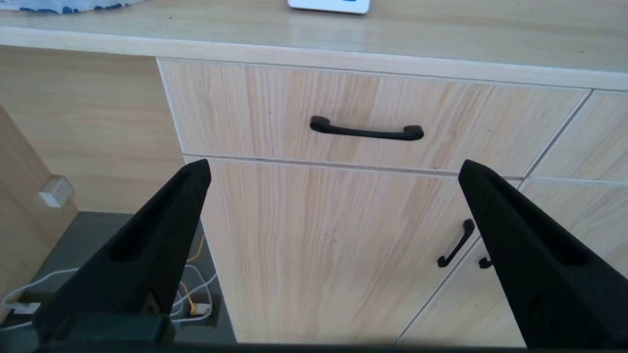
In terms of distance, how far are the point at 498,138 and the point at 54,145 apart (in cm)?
124.6

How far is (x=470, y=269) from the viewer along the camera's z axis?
59.6 centimetres

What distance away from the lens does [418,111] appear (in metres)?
0.364

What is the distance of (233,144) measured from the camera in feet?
1.335

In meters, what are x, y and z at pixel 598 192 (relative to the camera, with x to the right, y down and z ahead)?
(0.429, 0.007, 0.485)

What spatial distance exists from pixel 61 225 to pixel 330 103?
4.169 ft

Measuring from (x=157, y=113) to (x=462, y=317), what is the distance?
0.959 m

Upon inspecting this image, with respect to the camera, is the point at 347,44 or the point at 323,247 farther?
the point at 323,247

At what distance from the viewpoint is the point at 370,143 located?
403 mm

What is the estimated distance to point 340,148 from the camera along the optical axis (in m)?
0.410

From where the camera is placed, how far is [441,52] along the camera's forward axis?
0.323 meters

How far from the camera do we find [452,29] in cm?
35.6

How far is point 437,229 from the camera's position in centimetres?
53.2

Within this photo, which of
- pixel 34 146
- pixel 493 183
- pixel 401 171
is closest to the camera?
pixel 493 183

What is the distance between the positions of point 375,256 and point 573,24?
43.1 centimetres

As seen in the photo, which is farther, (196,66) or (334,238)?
(334,238)

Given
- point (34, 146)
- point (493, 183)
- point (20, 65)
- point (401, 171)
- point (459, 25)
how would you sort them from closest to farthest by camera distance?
point (493, 183)
point (459, 25)
point (401, 171)
point (20, 65)
point (34, 146)

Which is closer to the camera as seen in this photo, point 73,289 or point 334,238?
point 73,289

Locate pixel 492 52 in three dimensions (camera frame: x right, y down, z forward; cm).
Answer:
(18.6, -14.0, 33.2)

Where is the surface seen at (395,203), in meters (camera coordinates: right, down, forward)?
(0.127, 0.025, 0.494)

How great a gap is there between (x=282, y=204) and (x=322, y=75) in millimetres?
229

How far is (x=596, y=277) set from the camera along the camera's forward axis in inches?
2.96

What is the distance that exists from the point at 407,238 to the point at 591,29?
0.366m
